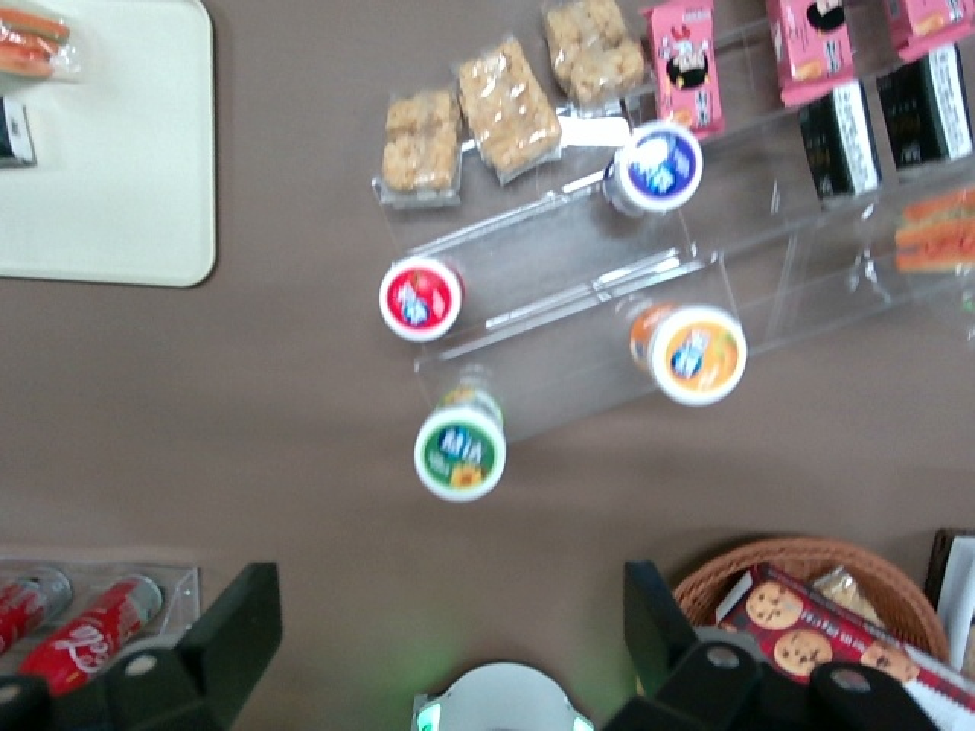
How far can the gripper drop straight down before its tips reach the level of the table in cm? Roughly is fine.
43 centimeters
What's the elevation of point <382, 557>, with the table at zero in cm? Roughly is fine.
0 centimeters
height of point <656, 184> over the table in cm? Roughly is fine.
17 centimeters
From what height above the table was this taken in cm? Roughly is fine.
57 centimeters
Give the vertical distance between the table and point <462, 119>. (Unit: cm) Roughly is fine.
2 centimeters
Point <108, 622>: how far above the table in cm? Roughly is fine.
9 centimeters
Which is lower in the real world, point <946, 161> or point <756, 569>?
Point <756, 569>
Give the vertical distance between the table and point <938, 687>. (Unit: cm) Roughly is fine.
13 centimeters
